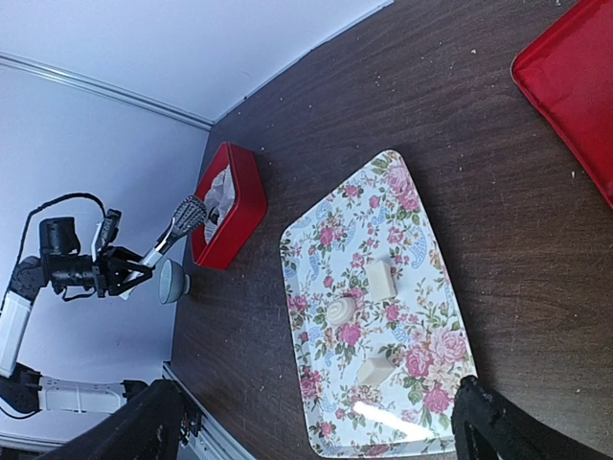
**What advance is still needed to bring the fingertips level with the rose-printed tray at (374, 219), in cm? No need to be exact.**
26 centimeters along the approach axis.

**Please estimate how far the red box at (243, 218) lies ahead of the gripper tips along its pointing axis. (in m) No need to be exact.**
0.42 meters.

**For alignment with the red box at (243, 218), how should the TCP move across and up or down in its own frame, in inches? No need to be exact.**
Aligning the claw with the red box at (243, 218) in the end effector's frame takes 4 inches left and 4 inches down.

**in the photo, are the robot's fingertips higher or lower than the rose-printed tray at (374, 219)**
The robot's fingertips are lower in the photo.

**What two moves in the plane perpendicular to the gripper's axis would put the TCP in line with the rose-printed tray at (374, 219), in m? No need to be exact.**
The sideways and vertical offset from the gripper's axis to the rose-printed tray at (374, 219) is 0.06 meters right and 0.04 meters down.

